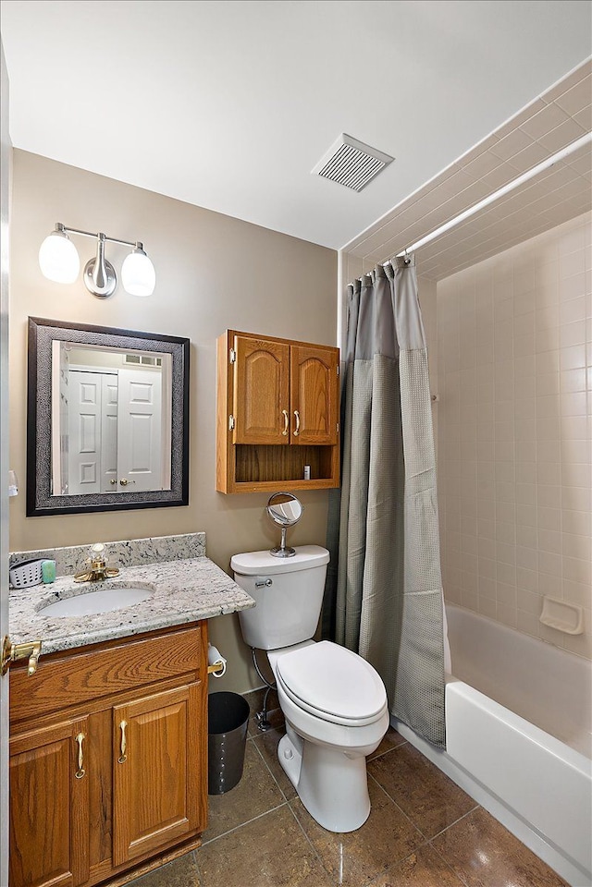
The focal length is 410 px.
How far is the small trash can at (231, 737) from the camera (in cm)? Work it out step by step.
Endpoints: (228, 691), (228, 791)
True span ≈ 37.2 cm
Apparent span = 791 - 691 = 100 px
Depth = focal length × true span / apparent span = 410 × 37.2 / 100 = 152.5 cm
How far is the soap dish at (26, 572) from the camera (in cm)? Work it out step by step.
Endpoints: (9, 574), (42, 574)
True span ≈ 11.2 cm
Apparent span = 42 - 9 = 33 px
Depth = focal length × true span / apparent span = 410 × 11.2 / 33 = 139.2 cm
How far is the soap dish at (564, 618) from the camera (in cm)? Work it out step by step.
Endpoints: (541, 610), (584, 624)
True span ≈ 21.6 cm
Apparent span = √((584 - 541)² + (624 - 610)²) = 45 px
Depth = focal length × true span / apparent span = 410 × 21.6 / 45 = 196.8 cm
